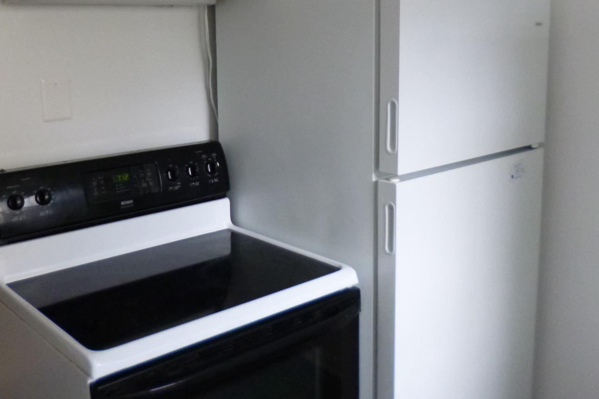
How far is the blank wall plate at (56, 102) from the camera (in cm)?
176.2
